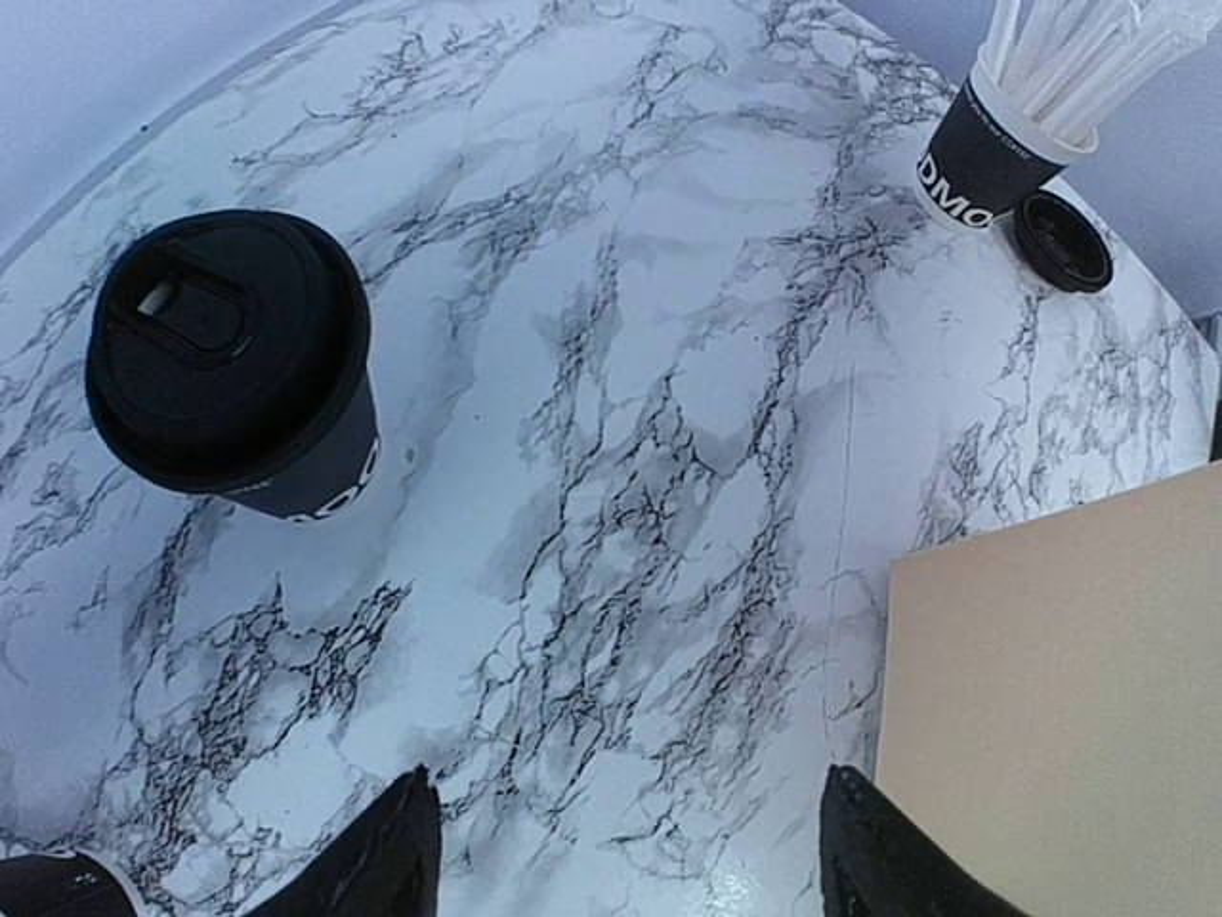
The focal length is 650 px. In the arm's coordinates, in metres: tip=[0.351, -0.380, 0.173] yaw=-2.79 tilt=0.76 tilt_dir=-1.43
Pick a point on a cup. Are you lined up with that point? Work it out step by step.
Cup: pixel (226, 377)
Going straight down, the gripper lands at: (552, 724)
Error right in the picture ≈ -0.095 m
Error up in the picture ≈ 0.089 m
Picture right, in the arm's axes = (cos(yaw), sin(yaw)) = (cos(-2.79), sin(-2.79)) = (-0.939, -0.344)
Picture up, in the arm's axes = (-sin(yaw), cos(yaw)) = (0.344, -0.939)
Move = error right · picture right + error up · picture up = -0.095 · (-0.939, -0.344) + 0.089 · (0.344, -0.939) = (0.120, -0.051) m
Target = tip + move = (0.351, -0.380) + (0.120, -0.051) = (0.471, -0.431) m
Distance to move = √(0.120² + (-0.051)²) = 0.130 m
Lined up (within 0.02 m)? 0.130 ≥ 0.02, so no
